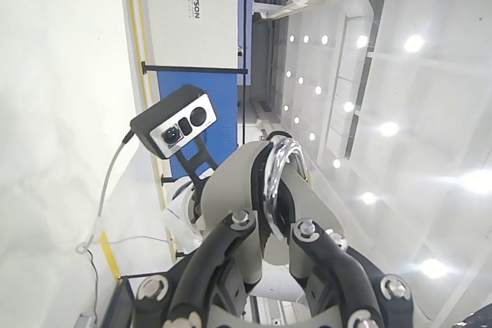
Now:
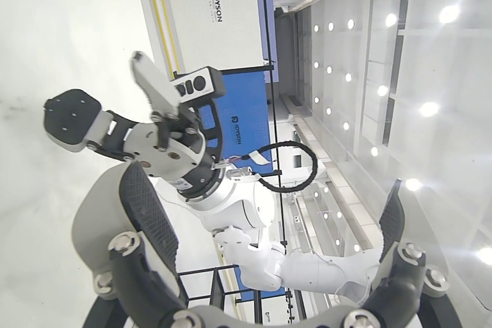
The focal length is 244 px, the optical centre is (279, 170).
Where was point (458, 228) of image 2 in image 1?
[406, 241]
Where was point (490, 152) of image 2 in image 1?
[439, 173]
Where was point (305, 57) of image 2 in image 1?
[279, 64]
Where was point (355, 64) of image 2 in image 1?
[326, 78]
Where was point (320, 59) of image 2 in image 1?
[293, 68]
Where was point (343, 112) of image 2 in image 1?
[311, 123]
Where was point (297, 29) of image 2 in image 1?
[273, 36]
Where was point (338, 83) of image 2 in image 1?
[308, 94]
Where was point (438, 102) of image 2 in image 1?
[397, 123]
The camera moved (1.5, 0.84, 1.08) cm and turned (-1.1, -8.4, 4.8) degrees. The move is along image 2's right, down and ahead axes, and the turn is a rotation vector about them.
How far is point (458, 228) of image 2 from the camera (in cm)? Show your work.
In image 1: (406, 241)
Lens distortion: too large to triangulate
Depth ≈ 469.7 cm
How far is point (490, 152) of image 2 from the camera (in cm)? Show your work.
In image 1: (439, 173)
Lens distortion: too large to triangulate
Depth ≈ 392.3 cm
